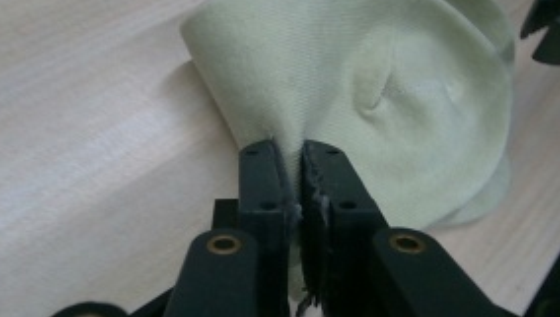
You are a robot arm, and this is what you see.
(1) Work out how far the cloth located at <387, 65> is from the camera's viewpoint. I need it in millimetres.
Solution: around 132 millimetres
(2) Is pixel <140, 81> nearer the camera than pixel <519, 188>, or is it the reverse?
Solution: pixel <140, 81>
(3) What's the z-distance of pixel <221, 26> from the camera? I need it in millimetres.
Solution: around 102 millimetres
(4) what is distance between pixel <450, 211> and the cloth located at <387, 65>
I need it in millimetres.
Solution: around 47 millimetres
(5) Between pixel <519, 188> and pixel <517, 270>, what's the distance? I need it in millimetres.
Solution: around 31 millimetres
